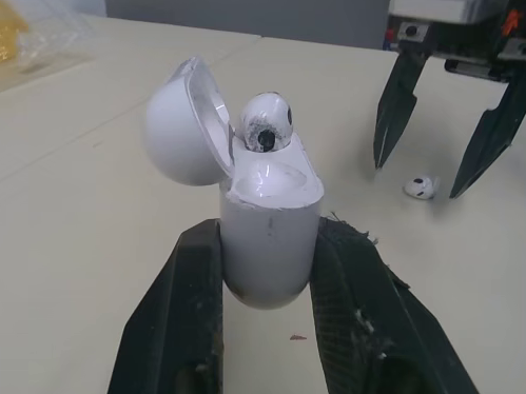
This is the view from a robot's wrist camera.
[request] Someone behind the camera is looking at the lid. Which way should they turn their head to see the earbud at pixel (267, 129), right or left?
[reply] right
[request] From the camera's view, which way should the lid not be slid if it is meant to get closer to the earbud at pixel (267, 129) sideways: left or right?
[reply] left
